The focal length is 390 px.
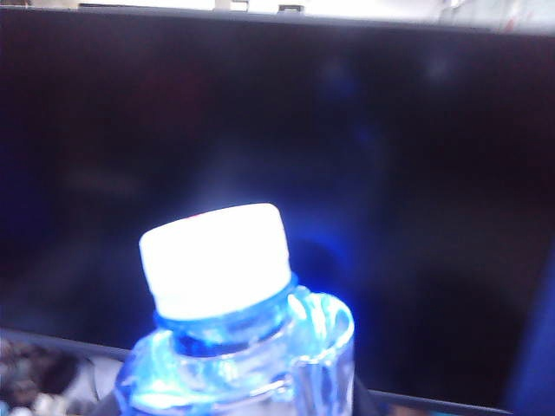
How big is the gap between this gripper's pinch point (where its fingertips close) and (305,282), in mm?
281

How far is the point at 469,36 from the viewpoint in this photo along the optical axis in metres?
0.272

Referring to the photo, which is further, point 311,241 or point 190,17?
point 311,241

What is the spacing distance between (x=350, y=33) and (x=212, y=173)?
0.156m

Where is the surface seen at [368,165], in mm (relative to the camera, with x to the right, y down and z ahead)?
(69, -33, 317)

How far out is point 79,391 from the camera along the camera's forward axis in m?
0.597

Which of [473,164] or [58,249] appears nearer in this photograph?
[473,164]

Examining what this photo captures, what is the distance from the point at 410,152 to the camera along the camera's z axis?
30.7 cm

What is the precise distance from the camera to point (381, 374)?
0.404 metres

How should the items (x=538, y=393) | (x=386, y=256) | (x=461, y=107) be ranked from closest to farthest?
(x=461, y=107)
(x=386, y=256)
(x=538, y=393)

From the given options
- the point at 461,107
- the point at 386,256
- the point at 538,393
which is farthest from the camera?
the point at 538,393

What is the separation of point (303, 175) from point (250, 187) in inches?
1.91

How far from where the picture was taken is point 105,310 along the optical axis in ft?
1.406

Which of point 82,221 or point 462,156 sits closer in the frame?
point 462,156

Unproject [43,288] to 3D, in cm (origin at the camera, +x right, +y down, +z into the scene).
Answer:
(-25.8, 8.8, 42.9)

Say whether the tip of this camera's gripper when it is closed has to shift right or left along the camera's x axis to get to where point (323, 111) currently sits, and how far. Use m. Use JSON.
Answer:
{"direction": "right", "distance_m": 0.041}

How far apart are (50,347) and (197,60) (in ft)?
1.266

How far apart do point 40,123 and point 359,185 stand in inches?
11.09

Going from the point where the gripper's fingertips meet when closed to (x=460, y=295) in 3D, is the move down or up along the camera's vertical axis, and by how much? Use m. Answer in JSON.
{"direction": "down", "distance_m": 0.042}

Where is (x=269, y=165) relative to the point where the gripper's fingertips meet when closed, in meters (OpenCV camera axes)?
(-0.002, -0.072, 0.234)

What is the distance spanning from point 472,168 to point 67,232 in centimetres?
37.4

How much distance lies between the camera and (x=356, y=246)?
349 mm

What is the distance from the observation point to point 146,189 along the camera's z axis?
357 millimetres

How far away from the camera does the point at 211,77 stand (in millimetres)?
308

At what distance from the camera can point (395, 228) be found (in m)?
0.336

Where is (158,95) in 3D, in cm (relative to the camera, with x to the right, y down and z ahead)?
(-10.0, -9.0, 32.0)

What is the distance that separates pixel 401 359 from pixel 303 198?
195 mm
